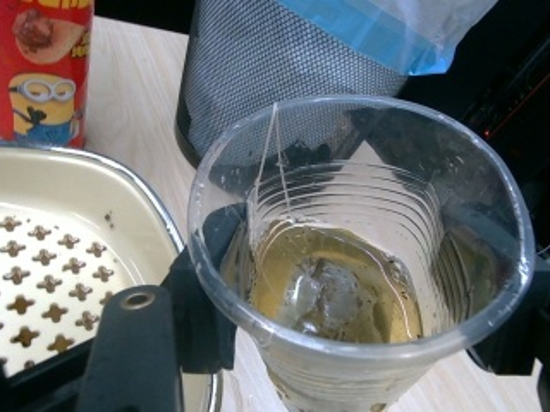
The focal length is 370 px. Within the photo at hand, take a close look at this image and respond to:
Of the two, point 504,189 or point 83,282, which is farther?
point 83,282

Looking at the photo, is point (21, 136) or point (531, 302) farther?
point (21, 136)

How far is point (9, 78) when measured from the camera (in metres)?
0.256

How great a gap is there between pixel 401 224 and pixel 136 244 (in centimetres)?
11.1

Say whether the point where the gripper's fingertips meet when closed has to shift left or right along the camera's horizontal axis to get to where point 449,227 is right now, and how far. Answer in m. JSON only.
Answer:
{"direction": "right", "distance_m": 0.029}

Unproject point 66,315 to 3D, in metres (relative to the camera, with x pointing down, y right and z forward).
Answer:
(0.041, -0.078, 0.147)

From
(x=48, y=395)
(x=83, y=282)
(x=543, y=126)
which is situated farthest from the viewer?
(x=543, y=126)

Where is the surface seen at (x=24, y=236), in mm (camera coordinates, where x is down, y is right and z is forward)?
(12, -101, 160)

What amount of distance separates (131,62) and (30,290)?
38.1 cm

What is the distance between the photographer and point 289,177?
117 millimetres

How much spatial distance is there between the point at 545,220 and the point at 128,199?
7.253 feet

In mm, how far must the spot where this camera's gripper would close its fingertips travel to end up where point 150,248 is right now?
88

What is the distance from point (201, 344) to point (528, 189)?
2.337 m

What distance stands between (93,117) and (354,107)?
33.9 centimetres

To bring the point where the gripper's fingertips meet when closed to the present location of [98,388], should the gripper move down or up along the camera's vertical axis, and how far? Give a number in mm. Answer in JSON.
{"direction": "down", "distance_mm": 18}

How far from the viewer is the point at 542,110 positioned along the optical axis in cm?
165.4

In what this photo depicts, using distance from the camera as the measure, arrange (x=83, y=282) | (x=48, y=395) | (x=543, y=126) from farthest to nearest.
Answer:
(x=543, y=126) > (x=83, y=282) > (x=48, y=395)

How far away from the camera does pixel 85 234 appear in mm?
169

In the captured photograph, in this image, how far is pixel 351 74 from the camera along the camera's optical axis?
0.926 ft

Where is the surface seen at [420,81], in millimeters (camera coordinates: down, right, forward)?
(-529, 617, 1530)

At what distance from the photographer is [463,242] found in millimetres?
90

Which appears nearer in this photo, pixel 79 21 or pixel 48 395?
pixel 48 395

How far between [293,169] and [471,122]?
6.687 ft

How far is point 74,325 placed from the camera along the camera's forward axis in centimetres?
14.6

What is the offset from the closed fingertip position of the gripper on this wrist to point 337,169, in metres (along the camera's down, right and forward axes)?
(-0.019, 0.002, 0.010)

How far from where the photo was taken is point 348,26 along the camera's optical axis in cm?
21.5

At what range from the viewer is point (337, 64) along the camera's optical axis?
278 millimetres
